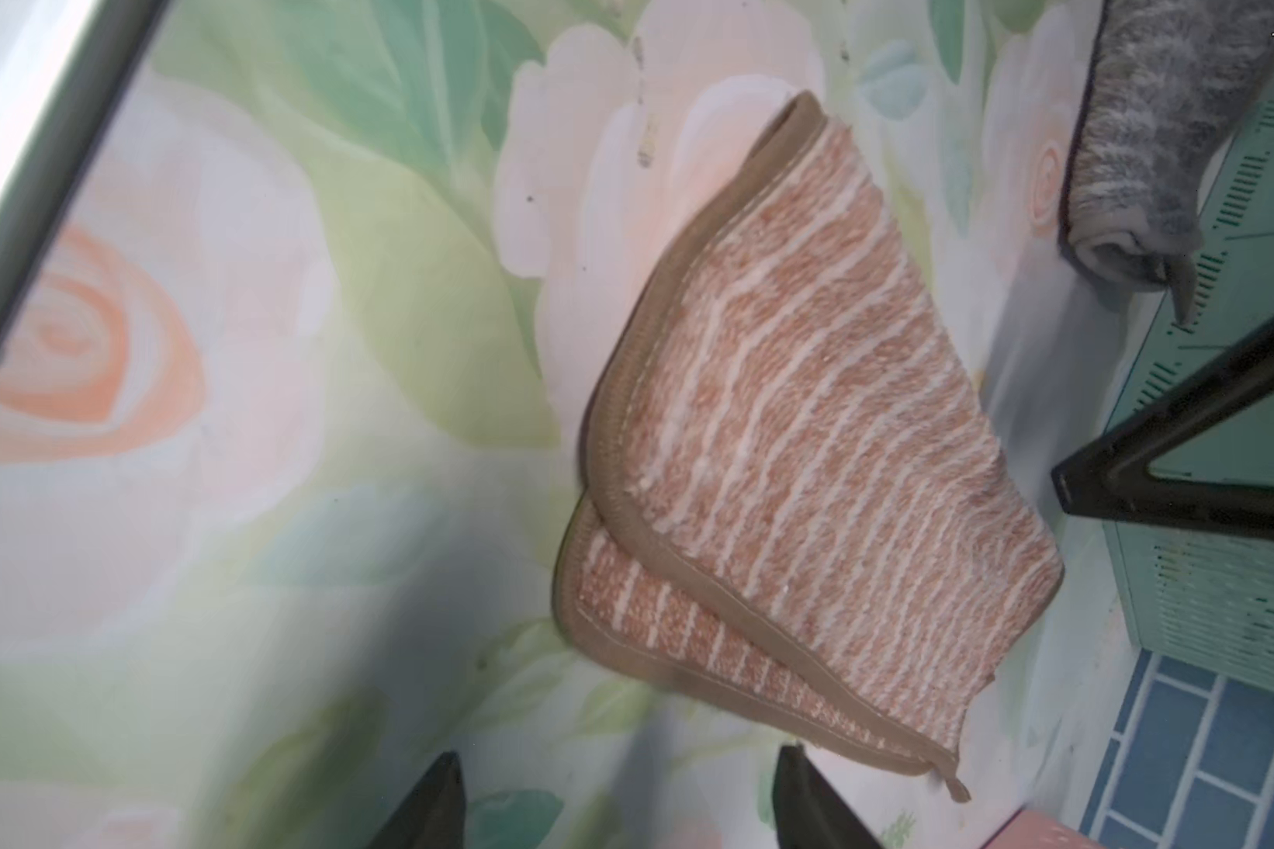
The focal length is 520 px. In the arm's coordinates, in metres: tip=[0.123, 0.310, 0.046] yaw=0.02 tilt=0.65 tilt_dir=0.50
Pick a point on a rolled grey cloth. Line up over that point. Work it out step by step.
Rolled grey cloth: pixel (1159, 149)
Going straight down, the gripper lands at: (531, 682)
Offset right in the image: about 0.273 m
Offset up in the image: about 0.153 m
Image right, in the arm's axes = (cos(yaw), sin(yaw)) = (cos(0.02), sin(0.02)) = (1.000, 0.020)
Image up, in the arm's axes = (-sin(yaw), cos(yaw)) = (-0.020, 1.000)
Move = offset right * image right + offset up * image up = 0.273 * (1.000, 0.020) + 0.153 * (-0.020, 1.000) = (0.270, 0.158) m
Goal = tip + move = (0.123, 0.310) + (0.270, 0.158) = (0.393, 0.468) m
Length of the move = sqrt(0.270^2 + 0.158^2) = 0.313 m
Lined up already (within 0.02 m)? 0.313 >= 0.02, so no
